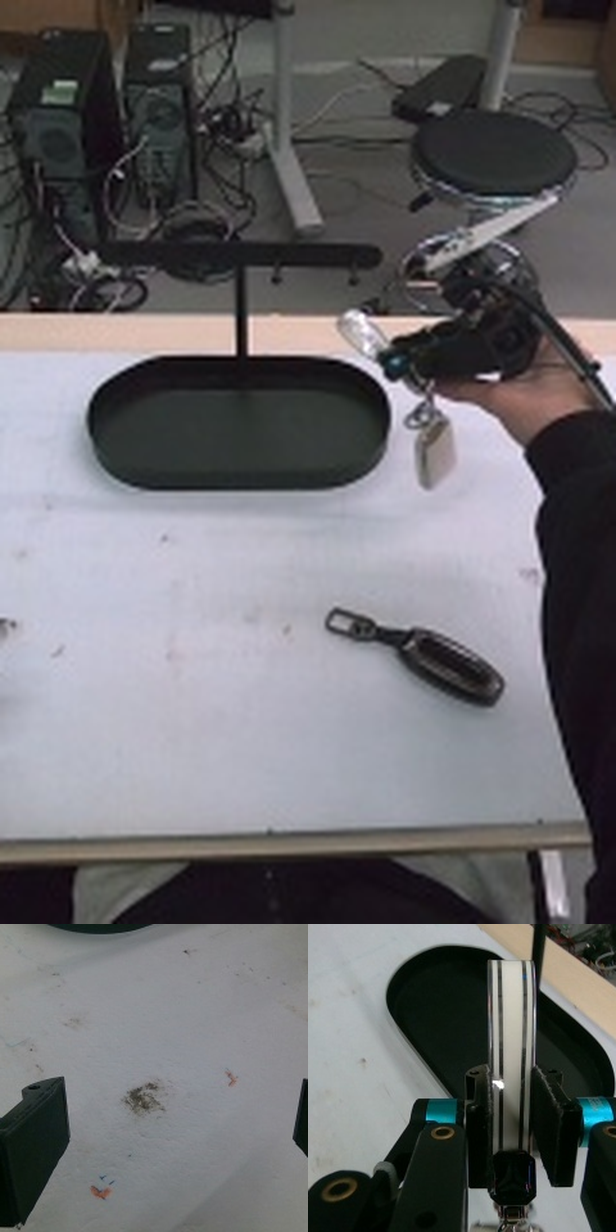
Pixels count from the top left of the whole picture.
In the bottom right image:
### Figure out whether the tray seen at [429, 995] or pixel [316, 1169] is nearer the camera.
pixel [316, 1169]

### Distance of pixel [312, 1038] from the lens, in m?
0.348

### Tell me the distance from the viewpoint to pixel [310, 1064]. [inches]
13.0

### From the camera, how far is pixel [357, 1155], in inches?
10.6

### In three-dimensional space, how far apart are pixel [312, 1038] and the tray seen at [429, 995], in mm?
151

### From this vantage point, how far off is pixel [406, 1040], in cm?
33.0

